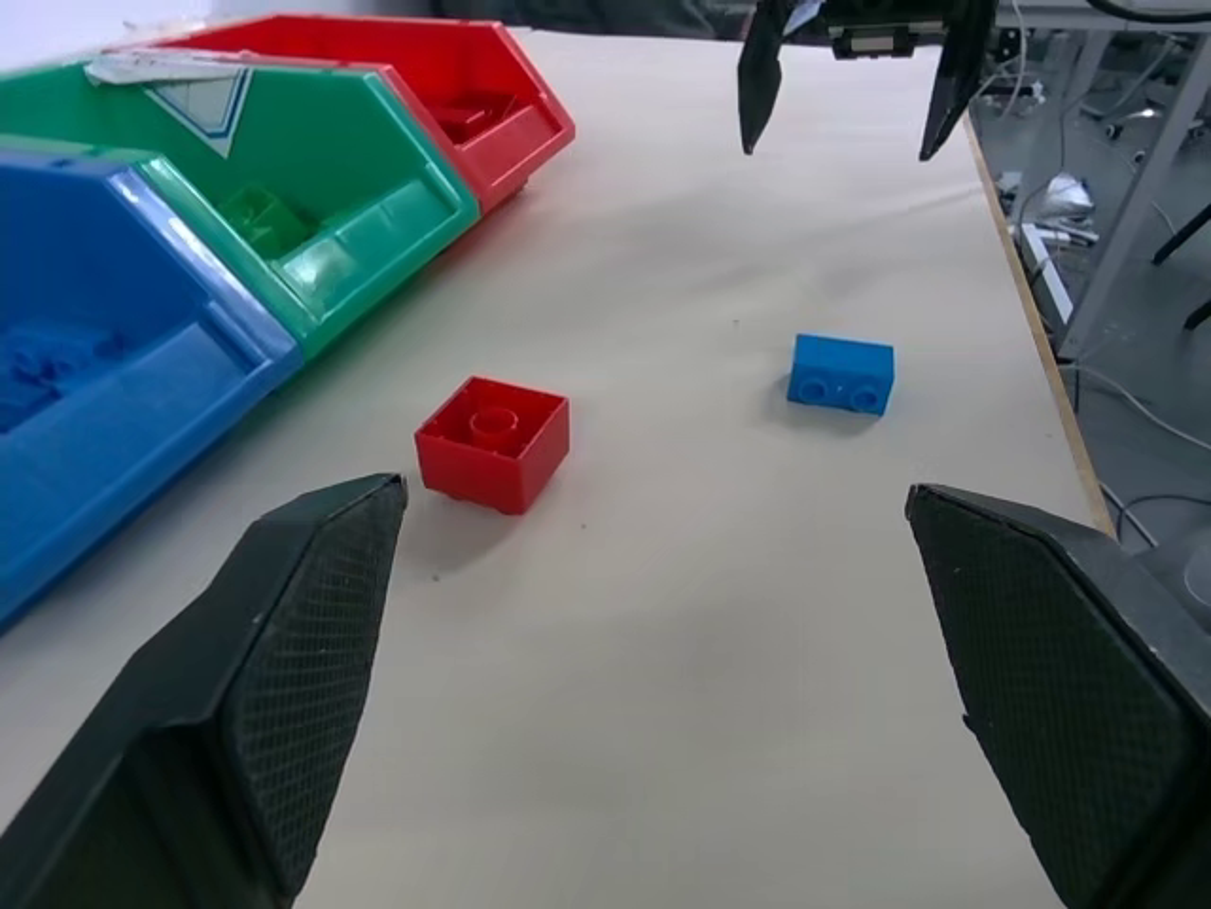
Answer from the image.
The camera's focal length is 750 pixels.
**Question:** For a two-finger grasp, how wide is the blue block near 842,374?
**Answer:** 3.0cm

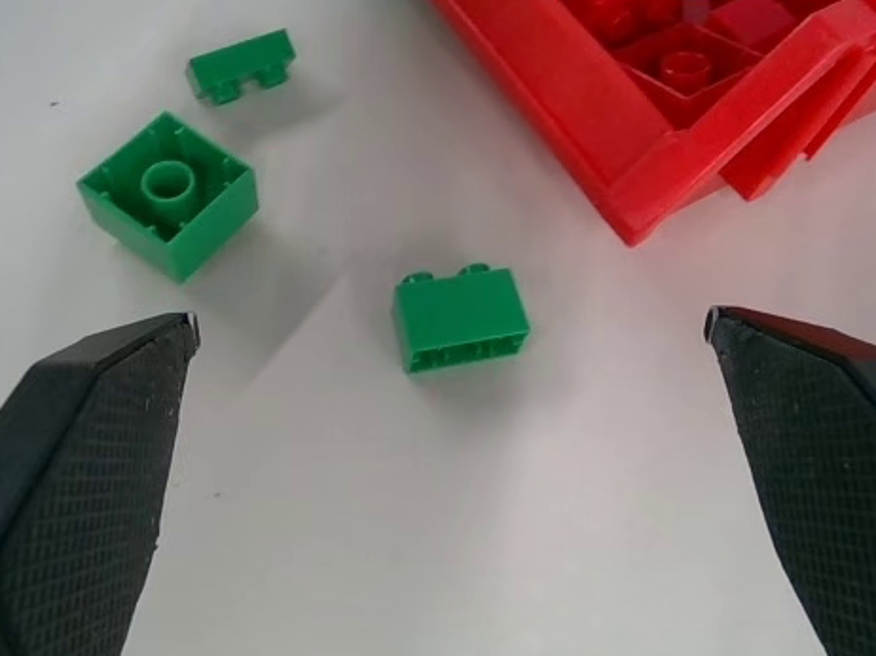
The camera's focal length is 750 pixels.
**Question:** For a two-finger grasp, how wide is the green block near 173,198?
1. 6.9cm
2. 3.5cm
**Answer:** 2

